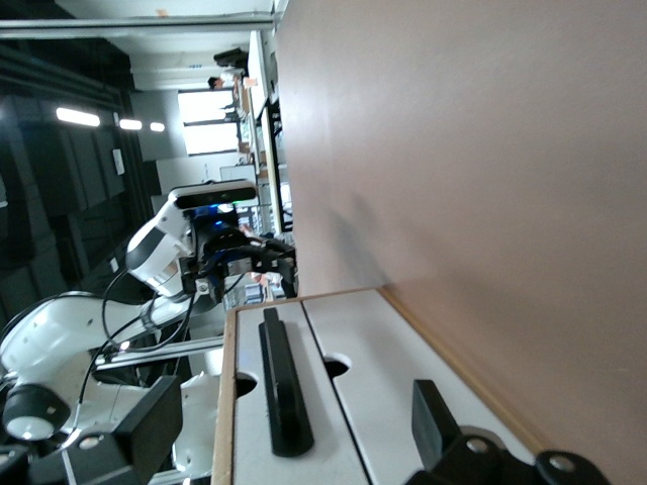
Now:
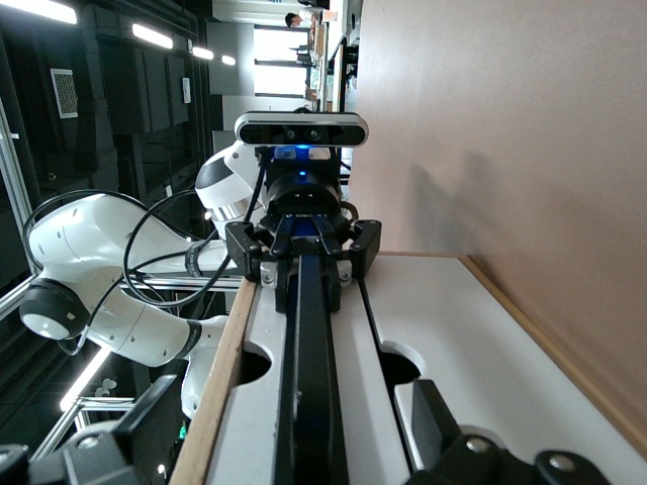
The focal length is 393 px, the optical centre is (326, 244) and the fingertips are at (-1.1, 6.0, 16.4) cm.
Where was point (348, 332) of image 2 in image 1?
[302, 354]
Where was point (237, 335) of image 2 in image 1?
[231, 369]
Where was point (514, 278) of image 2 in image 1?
[409, 297]
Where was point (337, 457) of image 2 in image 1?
[302, 417]
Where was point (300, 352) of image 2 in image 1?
[274, 365]
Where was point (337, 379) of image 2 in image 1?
[299, 381]
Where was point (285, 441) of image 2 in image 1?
[274, 415]
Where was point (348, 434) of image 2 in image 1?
[309, 409]
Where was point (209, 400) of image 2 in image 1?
[223, 408]
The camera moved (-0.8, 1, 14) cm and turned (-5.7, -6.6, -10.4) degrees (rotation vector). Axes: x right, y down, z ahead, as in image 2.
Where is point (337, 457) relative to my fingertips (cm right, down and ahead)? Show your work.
In image 1: (302, 417)
Lens distortion: small
With the camera's turn undone = (302, 417) rotated by (5.7, 6.6, 10.4) degrees = (321, 369)
Disparity in y = 369 - 457 = -88 px
Pixels from centre = 369 - 244 = 125 px
Depth = (focal length * move down - pixels from centre * move ahead) / disparity = (393 * 1 - 125 * 14) / (-88) = (393 - 1750) / (-88) = -1357 / (-88) = 15.4 cm
Right of the camera = (x - centre x) * depth / focal length = (337 - 326) * 15.4 / 393 = 0.4 cm
Down from the camera = (y - centre y) * depth / focal length = (457 - 244) * 15.4 / 393 = 8.3 cm
Offset = (right, down, depth) - fingertips = (0.4, 8.3, 15.4) - (-1.1, 6.0, 16.4) = (1.5, 2.3, -1.0) cm
Between the fingers? no
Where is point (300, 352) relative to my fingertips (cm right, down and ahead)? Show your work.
In image 1: (274, 365)
Lens distortion: small
With the camera's turn undone = (274, 365) rotated by (5.7, 6.6, 10.4) degrees = (303, 316)
Disparity in y = 316 - 352 = -36 px
Pixels from centre = 316 - 244 = 72 px
Depth = (focal length * move down - pixels from centre * move ahead) / disparity = (393 * 1 - 72 * 14) / (-36) = (393 - 1008) / (-36) = -615 / (-36) = 17.1 cm
Right of the camera = (x - centre x) * depth / focal length = (300 - 326) * 17.1 / 393 = -1.1 cm
Down from the camera = (y - centre y) * depth / focal length = (352 - 244) * 17.1 / 393 = 4.7 cm
Offset = (right, down, depth) - fingertips = (-1.1, 4.7, 17.1) - (-1.1, 6.0, 16.4) = (0.0, -1.3, 0.7) cm
Between the fingers? maybe
